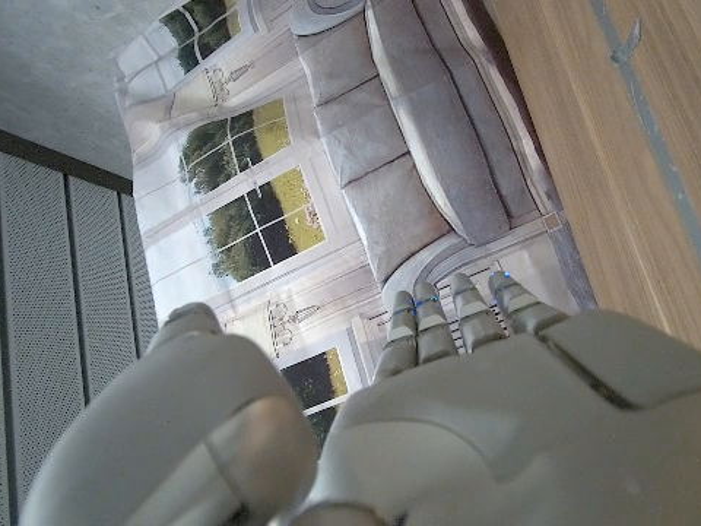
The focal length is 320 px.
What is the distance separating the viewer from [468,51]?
0.60 m

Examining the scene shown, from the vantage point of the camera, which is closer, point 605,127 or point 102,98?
point 605,127

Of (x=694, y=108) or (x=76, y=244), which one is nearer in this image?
(x=694, y=108)

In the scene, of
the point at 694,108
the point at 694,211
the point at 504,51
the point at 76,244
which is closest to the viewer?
the point at 694,108

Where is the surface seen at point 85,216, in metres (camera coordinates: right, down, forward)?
(-1.050, -0.168, 1.444)

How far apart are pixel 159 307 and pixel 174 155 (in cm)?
31.4

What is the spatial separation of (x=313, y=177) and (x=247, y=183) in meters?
0.14

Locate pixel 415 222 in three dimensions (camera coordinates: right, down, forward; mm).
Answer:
(124, -68, 594)

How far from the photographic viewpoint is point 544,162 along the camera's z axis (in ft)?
1.72

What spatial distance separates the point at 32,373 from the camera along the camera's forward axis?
1.13 metres

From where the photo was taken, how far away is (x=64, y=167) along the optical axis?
1.44m

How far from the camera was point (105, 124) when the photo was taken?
4.443ft

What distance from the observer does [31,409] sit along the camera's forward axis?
43.09 inches

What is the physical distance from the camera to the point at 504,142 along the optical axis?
0.55m

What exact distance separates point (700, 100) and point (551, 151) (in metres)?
0.30

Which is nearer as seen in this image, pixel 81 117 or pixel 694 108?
pixel 694 108

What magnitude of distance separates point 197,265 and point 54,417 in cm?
85.0

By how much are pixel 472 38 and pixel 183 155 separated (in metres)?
0.64

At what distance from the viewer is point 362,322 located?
0.60 meters

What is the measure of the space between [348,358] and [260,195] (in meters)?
0.35

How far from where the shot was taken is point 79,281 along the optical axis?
52.61 inches

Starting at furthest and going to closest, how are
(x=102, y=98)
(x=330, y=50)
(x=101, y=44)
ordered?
(x=102, y=98) → (x=101, y=44) → (x=330, y=50)

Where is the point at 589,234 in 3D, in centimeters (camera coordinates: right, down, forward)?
(34.2, -3.8, 42.9)
